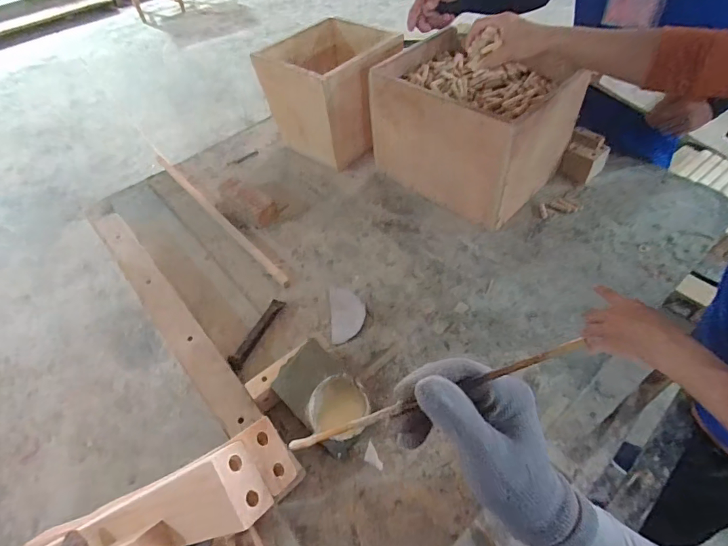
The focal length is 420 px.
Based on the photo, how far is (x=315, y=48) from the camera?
41.24 inches

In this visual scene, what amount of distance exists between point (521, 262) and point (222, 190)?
2.155ft

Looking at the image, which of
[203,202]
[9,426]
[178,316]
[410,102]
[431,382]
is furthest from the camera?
[9,426]

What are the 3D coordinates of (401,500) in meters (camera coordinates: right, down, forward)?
(0.048, 0.295, 0.547)

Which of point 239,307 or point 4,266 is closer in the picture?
point 239,307

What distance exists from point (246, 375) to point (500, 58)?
0.642 meters

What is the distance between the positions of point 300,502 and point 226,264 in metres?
0.466

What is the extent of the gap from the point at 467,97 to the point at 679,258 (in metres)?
0.501

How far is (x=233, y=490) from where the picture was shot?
0.260m

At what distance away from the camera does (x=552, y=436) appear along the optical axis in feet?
4.385

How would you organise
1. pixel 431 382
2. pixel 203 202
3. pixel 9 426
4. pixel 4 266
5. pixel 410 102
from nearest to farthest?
1. pixel 431 382
2. pixel 410 102
3. pixel 203 202
4. pixel 9 426
5. pixel 4 266

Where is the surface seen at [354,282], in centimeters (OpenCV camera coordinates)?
(-1.8, 1.8, 78.6)

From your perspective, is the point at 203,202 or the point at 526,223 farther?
the point at 203,202

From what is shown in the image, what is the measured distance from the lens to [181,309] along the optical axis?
74.7 cm

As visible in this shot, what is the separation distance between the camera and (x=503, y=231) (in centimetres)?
84.5

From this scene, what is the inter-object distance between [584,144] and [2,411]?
6.847ft

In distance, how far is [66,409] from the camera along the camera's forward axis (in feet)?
5.096

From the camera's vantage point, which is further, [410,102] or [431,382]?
[410,102]

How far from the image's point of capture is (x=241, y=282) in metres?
0.807

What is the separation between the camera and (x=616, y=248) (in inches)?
31.13

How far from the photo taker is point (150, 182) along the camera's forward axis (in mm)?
1048

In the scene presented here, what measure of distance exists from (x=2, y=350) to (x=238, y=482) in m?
2.084

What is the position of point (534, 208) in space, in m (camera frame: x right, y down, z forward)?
(0.357, -0.135, 0.883)
